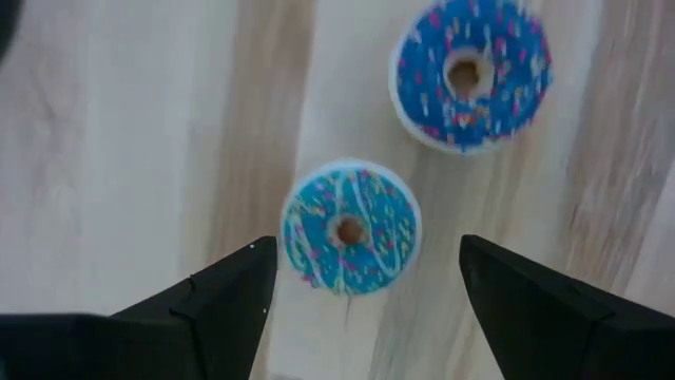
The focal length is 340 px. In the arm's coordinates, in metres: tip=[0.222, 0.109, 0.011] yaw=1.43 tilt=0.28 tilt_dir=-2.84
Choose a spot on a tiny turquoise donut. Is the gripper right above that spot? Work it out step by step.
Tiny turquoise donut: pixel (350, 228)
Spot straight below the gripper: (371, 253)
Gap right in the picture ≈ -0.005 m
Gap up in the picture ≈ 0.009 m
Picture right, in the arm's axes = (cos(yaw), sin(yaw)) = (cos(1.43), sin(1.43)) = (0.140, 0.990)
Picture up, in the arm's axes = (-sin(yaw), cos(yaw)) = (-0.990, 0.140)
Move = gap right * picture right + gap up * picture up = -0.005 * (0.140, 0.990) + 0.009 * (-0.990, 0.140) = (-0.010, -0.004) m
Target = tip + move = (0.222, 0.109) + (-0.010, -0.004) = (0.212, 0.105) m
Length of the move = sqrt((-0.010)^2 + (-0.004)^2) = 0.011 m
Lined up (within 0.02 m)? 0.011 < 0.02, so yes
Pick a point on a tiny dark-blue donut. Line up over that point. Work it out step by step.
Tiny dark-blue donut: pixel (471, 72)
Spot straight below the gripper: (371, 253)
Gap right in the picture ≈ 0.029 m
Gap up in the picture ≈ 0.056 m
Picture right, in the arm's axes = (cos(yaw), sin(yaw)) = (cos(1.43), sin(1.43)) = (0.140, 0.990)
Picture up, in the arm's axes = (-sin(yaw), cos(yaw)) = (-0.990, 0.140)
Move = gap right * picture right + gap up * picture up = 0.029 * (0.140, 0.990) + 0.056 * (-0.990, 0.140) = (-0.051, 0.037) m
Target = tip + move = (0.222, 0.109) + (-0.051, 0.037) = (0.171, 0.146) m
Length of the move = sqrt((-0.051)^2 + 0.037^2) = 0.063 m
Lined up already (within 0.02 m)? 0.063 >= 0.02, so no
